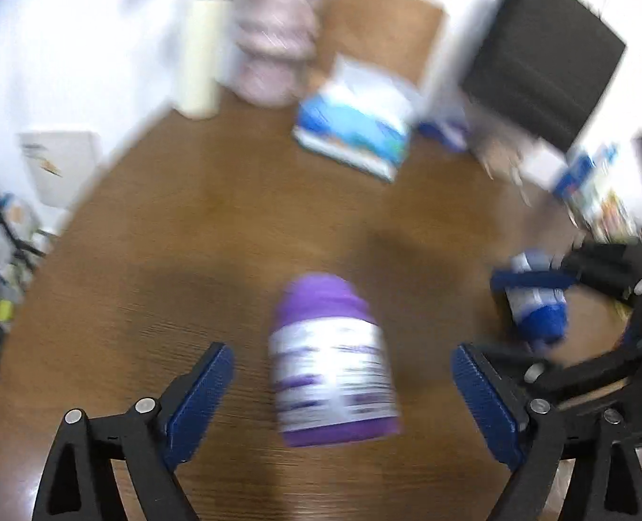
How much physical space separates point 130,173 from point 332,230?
23.5 centimetres

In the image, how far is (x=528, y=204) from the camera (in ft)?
1.559

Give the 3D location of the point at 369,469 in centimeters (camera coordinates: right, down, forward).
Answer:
(2.9, 13.6, 15.2)

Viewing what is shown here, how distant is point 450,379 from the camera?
0.677 ft

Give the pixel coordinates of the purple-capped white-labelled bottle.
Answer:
[332,365]

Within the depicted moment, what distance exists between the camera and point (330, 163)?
1.162 ft

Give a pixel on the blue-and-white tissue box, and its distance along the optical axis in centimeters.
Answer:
[351,136], 33.4 centimeters

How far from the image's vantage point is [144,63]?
43.3cm

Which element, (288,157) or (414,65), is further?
(414,65)

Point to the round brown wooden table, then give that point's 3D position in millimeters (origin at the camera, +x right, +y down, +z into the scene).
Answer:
[154,247], at (-141, -11, 219)

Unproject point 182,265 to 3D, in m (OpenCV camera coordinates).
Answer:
(-0.112, 0.004, 0.216)

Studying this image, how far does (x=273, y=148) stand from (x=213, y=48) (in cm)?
17.8

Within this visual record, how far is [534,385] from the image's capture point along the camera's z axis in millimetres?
101

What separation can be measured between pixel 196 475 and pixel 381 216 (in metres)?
0.293

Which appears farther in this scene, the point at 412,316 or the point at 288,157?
the point at 288,157

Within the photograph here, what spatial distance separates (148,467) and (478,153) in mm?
666

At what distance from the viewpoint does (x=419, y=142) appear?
0.484 m

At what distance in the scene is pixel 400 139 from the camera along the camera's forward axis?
1.099ft

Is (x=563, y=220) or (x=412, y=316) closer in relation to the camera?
(x=412, y=316)

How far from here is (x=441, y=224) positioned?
335 millimetres
